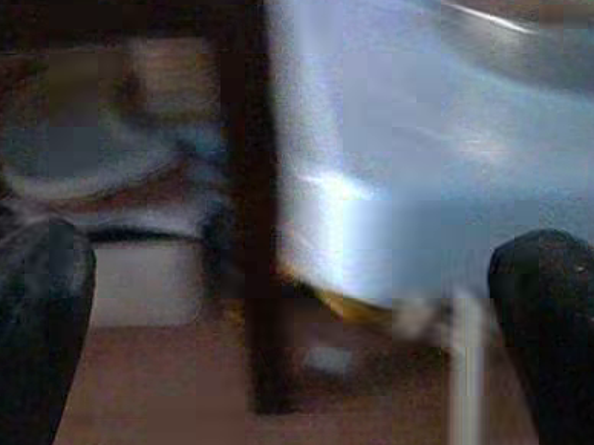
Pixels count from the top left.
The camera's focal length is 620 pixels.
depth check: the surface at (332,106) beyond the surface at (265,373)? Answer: nope
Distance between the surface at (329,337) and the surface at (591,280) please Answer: 95.1 cm
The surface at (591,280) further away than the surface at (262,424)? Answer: nope
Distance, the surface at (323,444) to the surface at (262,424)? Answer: 9.2 cm
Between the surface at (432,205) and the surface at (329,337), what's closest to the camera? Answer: the surface at (432,205)
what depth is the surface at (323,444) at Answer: 87.9 cm
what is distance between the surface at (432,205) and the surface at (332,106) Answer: 6.8 cm
